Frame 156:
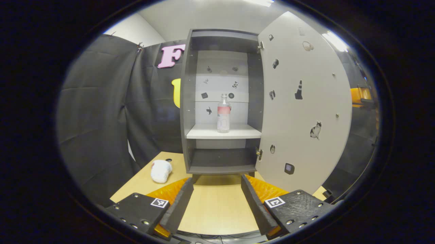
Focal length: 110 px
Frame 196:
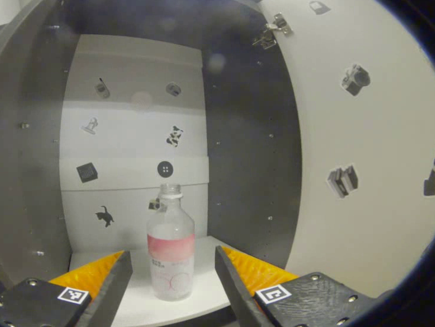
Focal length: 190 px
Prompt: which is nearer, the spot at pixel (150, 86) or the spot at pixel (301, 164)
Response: The spot at pixel (301, 164).

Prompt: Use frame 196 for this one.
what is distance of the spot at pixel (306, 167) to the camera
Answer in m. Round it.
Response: 0.27 m.

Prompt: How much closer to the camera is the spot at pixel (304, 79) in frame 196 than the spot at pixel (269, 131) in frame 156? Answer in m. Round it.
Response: 0.16 m.

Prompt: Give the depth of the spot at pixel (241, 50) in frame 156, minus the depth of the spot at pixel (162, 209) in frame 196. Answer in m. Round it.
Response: 0.39 m.

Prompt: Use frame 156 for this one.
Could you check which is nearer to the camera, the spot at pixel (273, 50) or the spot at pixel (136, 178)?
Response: The spot at pixel (273, 50).

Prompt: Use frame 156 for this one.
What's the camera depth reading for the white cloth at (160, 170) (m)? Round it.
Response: 0.52 m.

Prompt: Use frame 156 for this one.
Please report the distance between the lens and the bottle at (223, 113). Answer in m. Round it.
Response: 0.52 m.

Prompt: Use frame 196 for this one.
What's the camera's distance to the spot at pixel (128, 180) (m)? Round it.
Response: 0.39 m.

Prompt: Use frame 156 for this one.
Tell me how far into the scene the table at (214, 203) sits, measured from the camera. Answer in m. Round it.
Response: 0.39 m.

